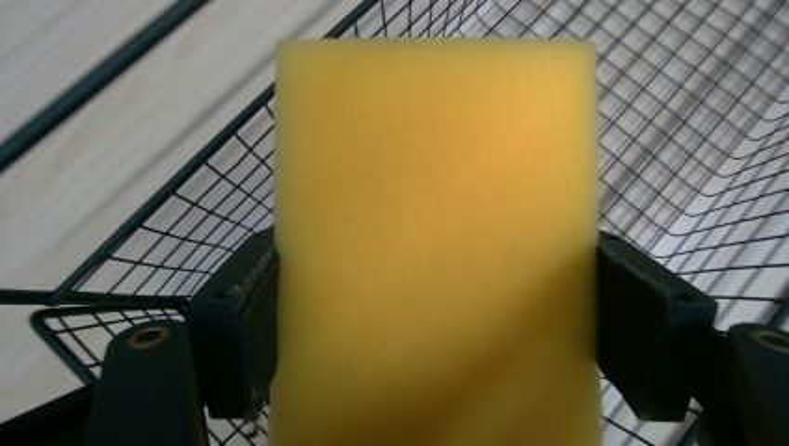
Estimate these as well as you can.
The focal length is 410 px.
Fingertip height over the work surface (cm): 7.3
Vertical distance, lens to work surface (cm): 18.6
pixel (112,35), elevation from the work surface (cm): 0.0
